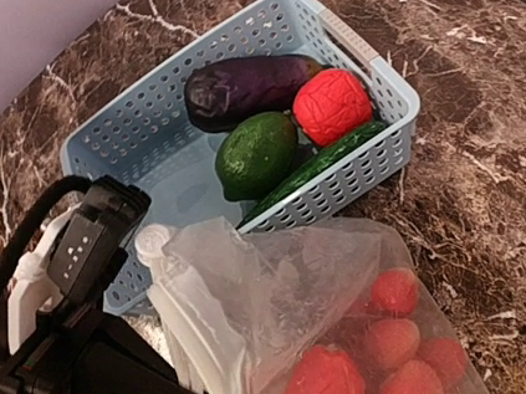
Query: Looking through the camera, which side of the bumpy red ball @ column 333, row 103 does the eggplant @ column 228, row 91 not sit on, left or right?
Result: right
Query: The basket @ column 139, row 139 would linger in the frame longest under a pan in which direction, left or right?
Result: left
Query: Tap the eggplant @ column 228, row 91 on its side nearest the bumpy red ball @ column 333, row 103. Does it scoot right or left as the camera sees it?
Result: left
